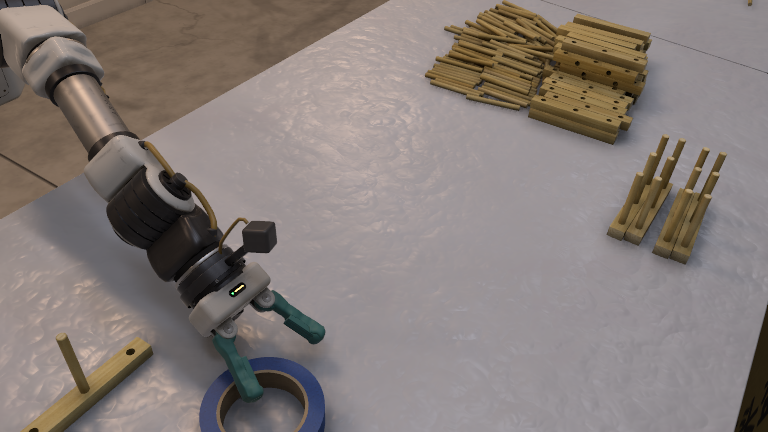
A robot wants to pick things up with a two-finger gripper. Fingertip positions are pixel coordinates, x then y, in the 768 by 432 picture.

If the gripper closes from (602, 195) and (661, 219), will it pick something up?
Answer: No

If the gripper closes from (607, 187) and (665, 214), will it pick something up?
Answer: No

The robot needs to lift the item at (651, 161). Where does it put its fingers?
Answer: [[635, 168], [674, 183]]

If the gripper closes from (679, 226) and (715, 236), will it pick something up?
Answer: No

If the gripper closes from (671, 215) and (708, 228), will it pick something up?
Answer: Yes

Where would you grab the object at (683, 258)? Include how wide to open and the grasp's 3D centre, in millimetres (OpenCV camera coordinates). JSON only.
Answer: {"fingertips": [[693, 184], [706, 226]], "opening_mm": 83, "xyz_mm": [384, -14, 772]}

